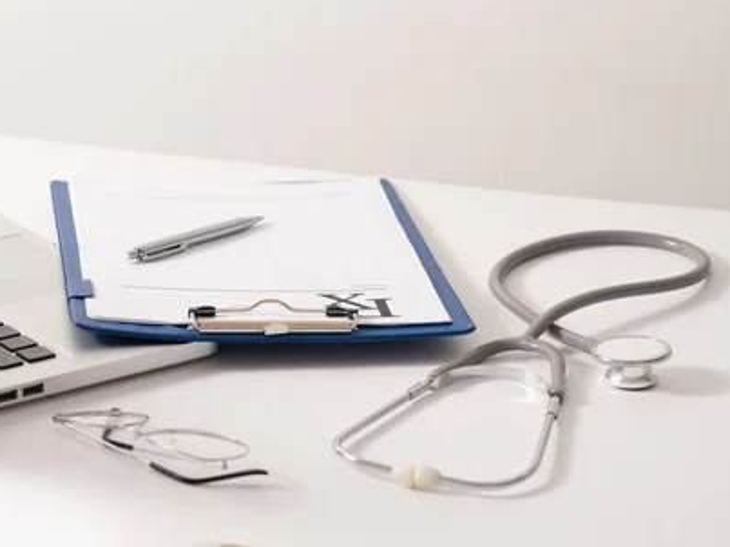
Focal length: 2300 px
The clipboard clip at pixel (272, 325) length?
1. 0.05 m
2. 0.09 m
3. 0.03 m
2
